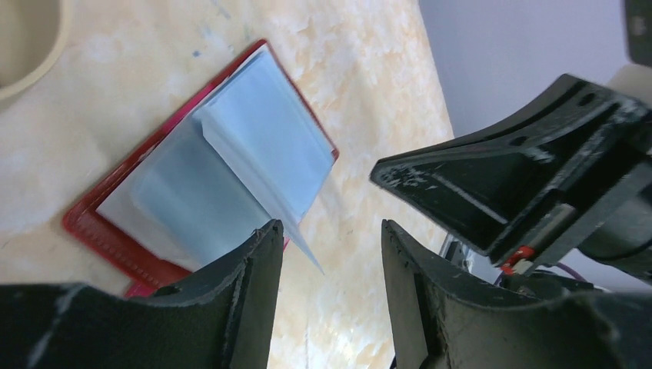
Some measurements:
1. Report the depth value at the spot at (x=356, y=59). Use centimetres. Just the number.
32.0
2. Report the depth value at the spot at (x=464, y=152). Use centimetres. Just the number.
17.7
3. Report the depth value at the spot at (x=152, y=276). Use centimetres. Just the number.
15.4
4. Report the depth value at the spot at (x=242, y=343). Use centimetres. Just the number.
8.3
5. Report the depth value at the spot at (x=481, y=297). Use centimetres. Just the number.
6.6
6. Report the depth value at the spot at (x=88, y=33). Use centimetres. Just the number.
14.3
